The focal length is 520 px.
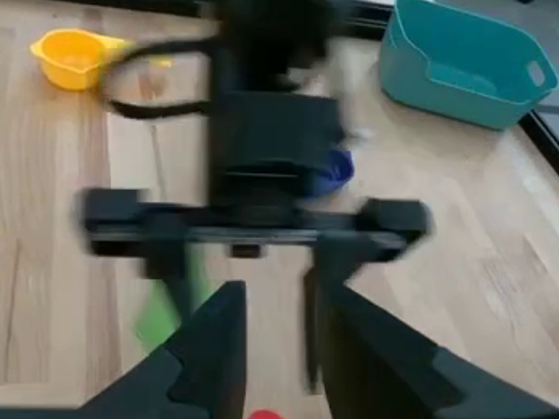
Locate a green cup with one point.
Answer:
(163, 313)

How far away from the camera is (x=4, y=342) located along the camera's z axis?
1.045 feet

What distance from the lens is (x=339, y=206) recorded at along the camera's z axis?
502 millimetres

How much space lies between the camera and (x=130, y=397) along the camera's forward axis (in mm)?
59

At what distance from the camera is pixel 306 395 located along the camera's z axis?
36.7cm

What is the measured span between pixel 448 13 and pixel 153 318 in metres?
0.554

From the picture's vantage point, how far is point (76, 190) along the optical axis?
414mm

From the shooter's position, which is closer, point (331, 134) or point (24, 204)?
point (331, 134)

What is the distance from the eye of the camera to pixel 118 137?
46.9 cm

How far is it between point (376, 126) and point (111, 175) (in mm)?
315

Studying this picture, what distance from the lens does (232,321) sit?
0.083m

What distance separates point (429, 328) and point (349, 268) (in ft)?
0.688

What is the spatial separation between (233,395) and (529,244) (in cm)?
54.4

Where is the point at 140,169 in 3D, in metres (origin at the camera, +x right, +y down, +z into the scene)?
(-0.124, -0.036, 0.451)

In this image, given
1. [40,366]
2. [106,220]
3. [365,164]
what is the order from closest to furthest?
[106,220], [40,366], [365,164]

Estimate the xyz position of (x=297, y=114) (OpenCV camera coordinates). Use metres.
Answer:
(0.007, -0.040, 0.224)

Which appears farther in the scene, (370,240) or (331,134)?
(370,240)

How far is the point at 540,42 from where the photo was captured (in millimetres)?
3125
